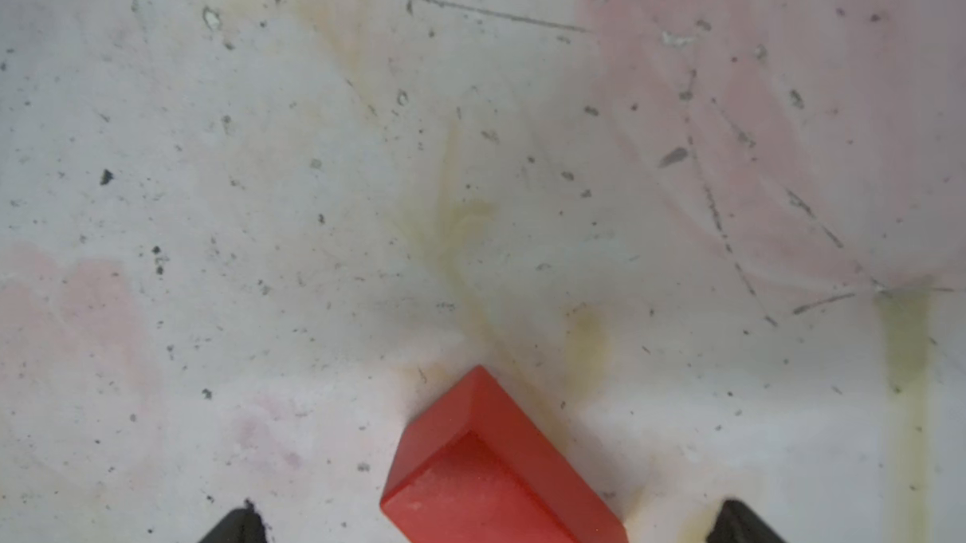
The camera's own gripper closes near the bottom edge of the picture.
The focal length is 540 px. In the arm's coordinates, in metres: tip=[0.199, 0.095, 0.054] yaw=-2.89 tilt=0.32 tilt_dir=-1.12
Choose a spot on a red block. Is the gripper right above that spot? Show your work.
Red block: at (484, 494)
Where the gripper would land: (489, 479)
Offset right in the image ≈ -0.001 m
Offset up in the image ≈ -0.004 m
Image right, in the arm's axes = (cos(yaw), sin(yaw)) = (cos(-2.89), sin(-2.89)) = (-0.969, -0.249)
Image up, in the arm's axes = (-sin(yaw), cos(yaw)) = (0.249, -0.969)
Move = offset right × image right + offset up × image up = -0.001 × (-0.969, -0.249) + (-0.004) × (0.249, -0.969) = (0.000, 0.004) m
New position = tip + move = (0.199, 0.095) + (0.000, 0.004) = (0.199, 0.099) m
Length of the move = √(0.000² + 0.004²) = 0.004 m
Lined up (within 0.02 m)? 0.004 < 0.02, so yes
